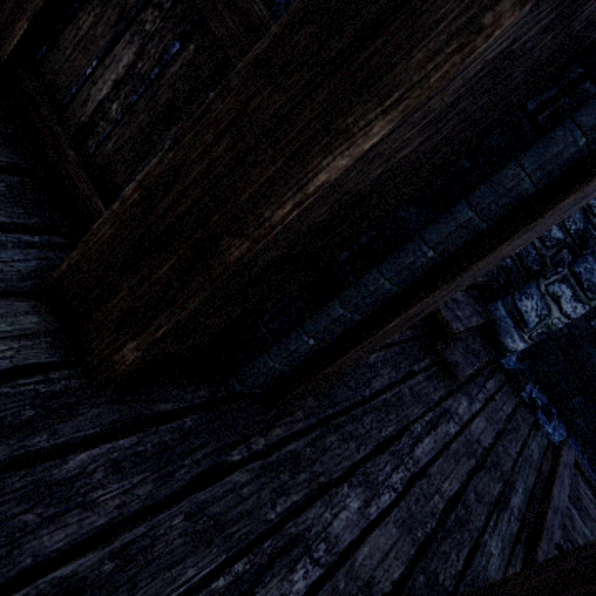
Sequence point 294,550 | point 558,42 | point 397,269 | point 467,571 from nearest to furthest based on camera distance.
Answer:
point 558,42 < point 397,269 < point 294,550 < point 467,571

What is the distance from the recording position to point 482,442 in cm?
372

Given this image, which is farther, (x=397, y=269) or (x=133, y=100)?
(x=133, y=100)

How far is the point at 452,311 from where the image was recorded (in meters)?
4.20

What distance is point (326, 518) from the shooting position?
2.05 metres

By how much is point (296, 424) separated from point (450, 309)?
2.32m

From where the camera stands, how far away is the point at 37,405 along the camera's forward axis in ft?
5.03

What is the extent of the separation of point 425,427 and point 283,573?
167 cm

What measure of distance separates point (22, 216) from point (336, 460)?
1.51 m

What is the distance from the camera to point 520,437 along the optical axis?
446 cm

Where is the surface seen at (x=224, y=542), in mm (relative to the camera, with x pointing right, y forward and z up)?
(-222, 1664, -770)

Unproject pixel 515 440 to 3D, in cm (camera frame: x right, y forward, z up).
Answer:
(188, 430, -124)

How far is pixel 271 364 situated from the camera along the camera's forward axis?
189 centimetres

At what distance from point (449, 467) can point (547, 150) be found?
7.34 feet

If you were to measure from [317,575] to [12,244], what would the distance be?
1490 millimetres

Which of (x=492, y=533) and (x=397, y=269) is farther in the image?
(x=492, y=533)

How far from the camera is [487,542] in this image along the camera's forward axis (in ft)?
9.42

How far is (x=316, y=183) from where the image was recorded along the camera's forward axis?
1268 mm

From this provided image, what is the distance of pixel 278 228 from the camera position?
135 cm

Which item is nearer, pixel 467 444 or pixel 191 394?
pixel 191 394

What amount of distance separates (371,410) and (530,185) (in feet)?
5.42

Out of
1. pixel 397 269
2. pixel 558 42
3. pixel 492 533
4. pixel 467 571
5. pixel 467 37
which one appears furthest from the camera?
pixel 492 533

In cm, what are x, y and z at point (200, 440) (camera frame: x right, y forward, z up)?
(-32, 185, -49)
